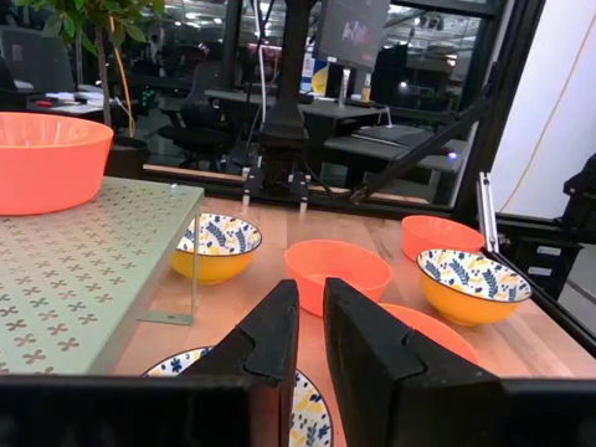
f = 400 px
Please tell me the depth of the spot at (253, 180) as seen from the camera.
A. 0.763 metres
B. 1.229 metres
A.
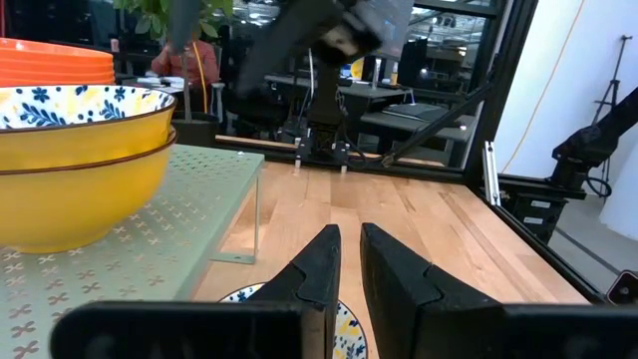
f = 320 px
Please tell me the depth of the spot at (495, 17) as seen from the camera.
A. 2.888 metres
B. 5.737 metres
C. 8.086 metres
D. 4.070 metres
A.
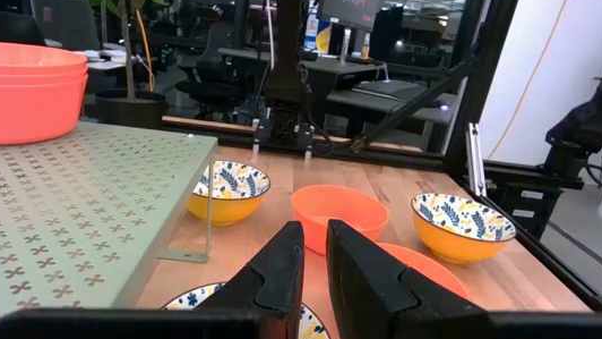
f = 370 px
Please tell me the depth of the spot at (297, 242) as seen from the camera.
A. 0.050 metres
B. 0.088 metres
B.
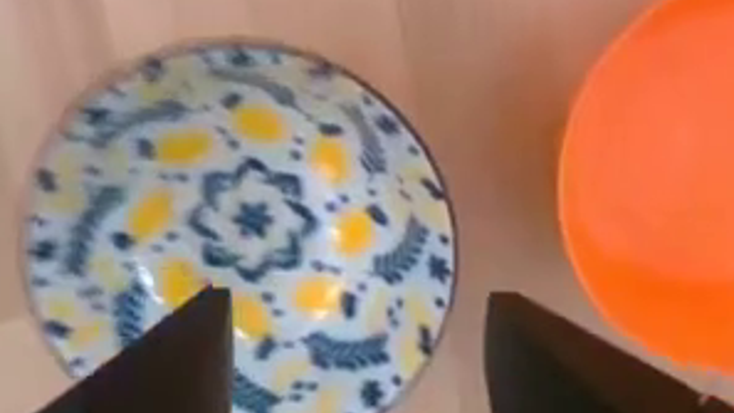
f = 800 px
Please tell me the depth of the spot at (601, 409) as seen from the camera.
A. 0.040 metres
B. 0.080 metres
B.
